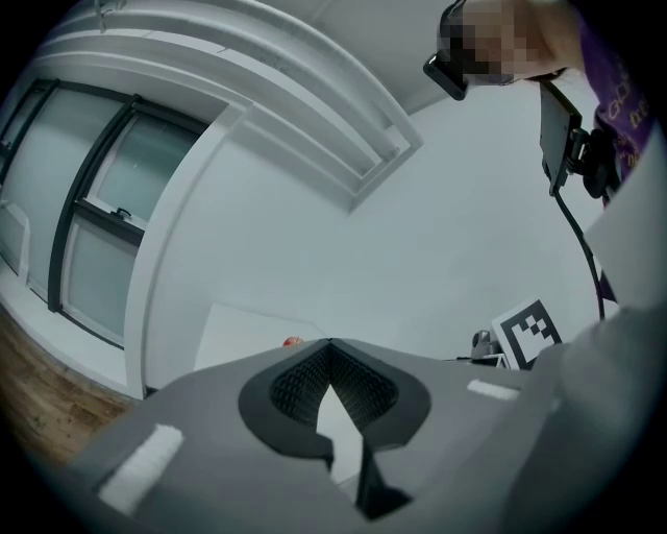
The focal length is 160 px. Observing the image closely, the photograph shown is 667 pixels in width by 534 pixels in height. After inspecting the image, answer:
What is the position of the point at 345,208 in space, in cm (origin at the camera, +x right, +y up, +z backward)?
(9.1, 41.3, -109.0)

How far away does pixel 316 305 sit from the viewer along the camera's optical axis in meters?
0.99

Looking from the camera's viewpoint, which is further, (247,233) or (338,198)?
(338,198)

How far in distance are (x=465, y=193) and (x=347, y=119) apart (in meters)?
0.79

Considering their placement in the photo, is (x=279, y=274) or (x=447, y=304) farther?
(x=279, y=274)

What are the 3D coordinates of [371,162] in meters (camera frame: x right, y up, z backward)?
(0.298, 0.798, -1.070)

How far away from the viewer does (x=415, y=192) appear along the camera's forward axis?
2.456 feet

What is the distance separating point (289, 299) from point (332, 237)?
491 mm

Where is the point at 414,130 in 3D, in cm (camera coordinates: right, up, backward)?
(47.4, 78.5, -68.9)

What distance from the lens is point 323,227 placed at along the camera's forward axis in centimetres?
99.4

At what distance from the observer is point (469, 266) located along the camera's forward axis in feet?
1.53

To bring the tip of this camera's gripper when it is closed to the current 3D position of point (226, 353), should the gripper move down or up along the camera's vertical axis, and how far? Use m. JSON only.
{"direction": "down", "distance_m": 0.187}

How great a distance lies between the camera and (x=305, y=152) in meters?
0.89

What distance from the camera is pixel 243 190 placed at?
70.8 centimetres

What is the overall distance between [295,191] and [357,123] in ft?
1.92

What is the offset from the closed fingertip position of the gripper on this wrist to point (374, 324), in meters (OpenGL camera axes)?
(0.182, -0.218, -0.567)

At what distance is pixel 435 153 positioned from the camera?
711mm

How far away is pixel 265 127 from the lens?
72.3 centimetres

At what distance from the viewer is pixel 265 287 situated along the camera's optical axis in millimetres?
804

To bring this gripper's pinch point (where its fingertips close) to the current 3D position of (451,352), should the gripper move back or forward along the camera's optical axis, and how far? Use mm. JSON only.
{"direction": "forward", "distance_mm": 305}

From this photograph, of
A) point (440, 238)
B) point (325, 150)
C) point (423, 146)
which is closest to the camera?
point (440, 238)

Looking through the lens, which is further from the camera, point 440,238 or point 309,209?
point 309,209

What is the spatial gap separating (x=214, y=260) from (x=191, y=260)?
0.365 ft

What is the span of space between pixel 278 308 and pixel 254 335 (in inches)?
12.73

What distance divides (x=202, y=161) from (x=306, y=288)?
0.89m

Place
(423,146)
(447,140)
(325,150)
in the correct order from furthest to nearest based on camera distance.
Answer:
1. (325,150)
2. (423,146)
3. (447,140)

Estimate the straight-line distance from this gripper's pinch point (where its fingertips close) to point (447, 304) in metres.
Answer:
0.56
